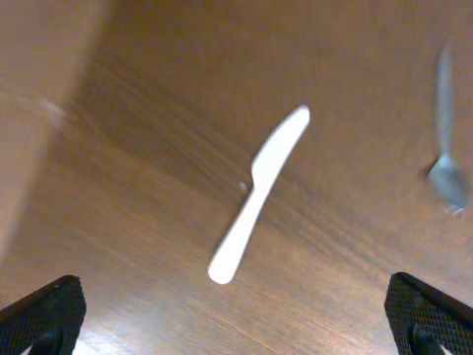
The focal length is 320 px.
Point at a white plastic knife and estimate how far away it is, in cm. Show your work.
Position in the image: (272, 156)
Edge pixels: (213, 280), (297, 109)
Size in the image = sqrt((297 - 213)^2 + (280 - 109)^2) = 191 px
Actual size: about 17.5 cm
Depth = focal length * actual size / size in the image = 320 * 17.5 / 191 = 29.3 cm
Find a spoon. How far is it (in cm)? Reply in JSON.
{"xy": [445, 177], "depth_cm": 26.1}
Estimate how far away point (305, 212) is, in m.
0.282
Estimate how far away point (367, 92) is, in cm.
27.1
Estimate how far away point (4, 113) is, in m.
0.340
